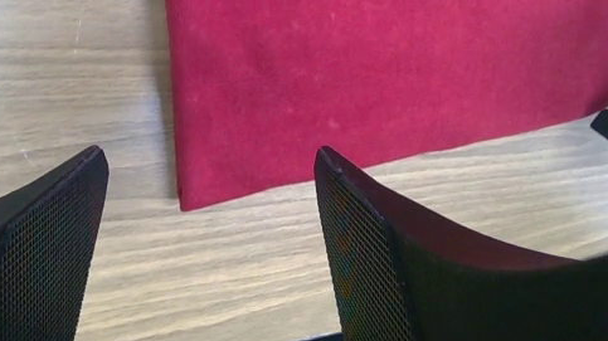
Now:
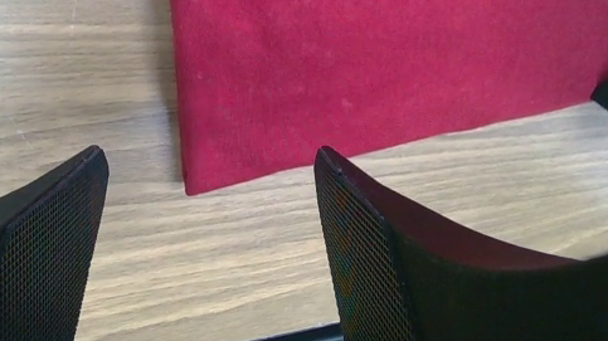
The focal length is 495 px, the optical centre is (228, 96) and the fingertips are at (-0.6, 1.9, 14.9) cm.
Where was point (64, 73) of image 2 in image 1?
[67, 95]
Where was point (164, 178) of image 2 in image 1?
[159, 194]
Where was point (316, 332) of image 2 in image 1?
out of view
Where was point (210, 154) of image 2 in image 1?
[204, 171]
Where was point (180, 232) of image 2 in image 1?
[174, 246]
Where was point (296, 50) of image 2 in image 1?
[286, 74]
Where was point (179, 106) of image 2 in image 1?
[175, 126]
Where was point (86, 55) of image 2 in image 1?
[87, 78]
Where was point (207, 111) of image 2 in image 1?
[201, 130]
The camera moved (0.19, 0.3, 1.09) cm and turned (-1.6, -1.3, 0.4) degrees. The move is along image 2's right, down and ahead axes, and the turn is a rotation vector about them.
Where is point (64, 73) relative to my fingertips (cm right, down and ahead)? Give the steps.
In image 1: (67, 95)
Lens distortion: small
With the camera's turn undone = (67, 95) rotated by (1.6, 1.3, -0.4) degrees = (79, 82)
Disparity in x = 79 - 64 = 15 px
Pixels from centre = 79 - 228 = -149 px
Depth = (focal length · move right - pixels from centre · move ahead) / disparity = (495 · 0.19 - (-149) · 1.09) / 15 = (94.05 - (-162.41)) / 15 = 256.46 / 15 = 17.1 cm
Right of the camera = (x - centre x) · depth / focal length = (64 - 228) · 17.1 / 495 = -5.7 cm
Down from the camera = (y - centre y) · depth / focal length = (73 - 96) · 17.1 / 495 = -0.8 cm
Offset = (right, down, depth) - fingertips = (-5.7, -0.8, 17.1) - (-0.6, 1.9, 14.9) = (-5.1, -2.7, 2.2) cm
Would closing now pinch that exact spot? no
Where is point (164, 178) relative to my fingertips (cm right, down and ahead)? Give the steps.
In image 1: (159, 194)
Lens distortion: small
With the camera's turn undone = (159, 194) rotated by (1.6, 1.3, -0.4) degrees = (171, 180)
Disparity in x = 171 - 164 = 7 px, too small to triangulate
Depth ≈ 20.8 cm
Right of the camera = (x - centre x) · depth / focal length = (164 - 228) · 20.8 / 495 = -2.7 cm
Down from the camera = (y - centre y) · depth / focal length = (178 - 96) · 20.8 / 495 = 3.4 cm
Offset = (right, down, depth) - fingertips = (-2.7, 3.4, 20.8) - (-0.6, 1.9, 14.9) = (-2.1, 1.5, 5.9) cm
Would closing now pinch that exact spot? no
